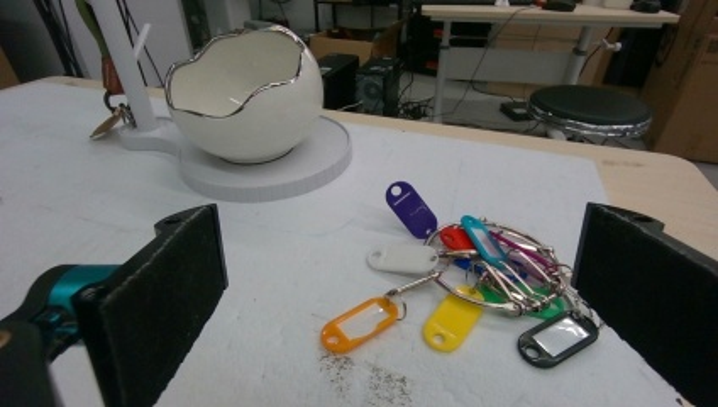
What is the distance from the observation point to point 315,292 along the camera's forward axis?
0.747ft

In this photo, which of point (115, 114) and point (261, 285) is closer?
point (261, 285)

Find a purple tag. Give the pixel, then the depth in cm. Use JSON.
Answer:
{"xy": [412, 207], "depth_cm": 26.2}

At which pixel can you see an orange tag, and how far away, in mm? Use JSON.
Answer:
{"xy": [361, 324], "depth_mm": 206}

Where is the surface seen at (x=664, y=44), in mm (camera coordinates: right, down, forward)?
(1508, -779, 1805)

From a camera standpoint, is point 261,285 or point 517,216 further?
point 517,216

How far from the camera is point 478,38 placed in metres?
1.77

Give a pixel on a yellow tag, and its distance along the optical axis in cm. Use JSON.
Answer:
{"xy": [452, 321], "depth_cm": 20.7}

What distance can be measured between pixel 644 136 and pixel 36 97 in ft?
7.53

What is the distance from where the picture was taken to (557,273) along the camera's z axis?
0.740 feet

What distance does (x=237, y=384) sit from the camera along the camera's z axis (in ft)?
0.59

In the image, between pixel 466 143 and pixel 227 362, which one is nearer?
pixel 227 362

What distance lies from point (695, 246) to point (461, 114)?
1964mm

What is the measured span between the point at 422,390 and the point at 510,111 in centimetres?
219.0

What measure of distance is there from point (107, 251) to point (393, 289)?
7.95 inches

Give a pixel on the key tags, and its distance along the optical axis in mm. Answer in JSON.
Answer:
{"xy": [474, 272], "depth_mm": 234}

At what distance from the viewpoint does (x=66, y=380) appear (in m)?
0.18

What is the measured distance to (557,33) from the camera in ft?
5.85

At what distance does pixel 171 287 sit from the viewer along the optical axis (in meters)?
0.07

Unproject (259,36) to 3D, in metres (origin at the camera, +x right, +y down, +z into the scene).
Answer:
(-0.090, -0.151, 0.333)

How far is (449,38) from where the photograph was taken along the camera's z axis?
1631 mm
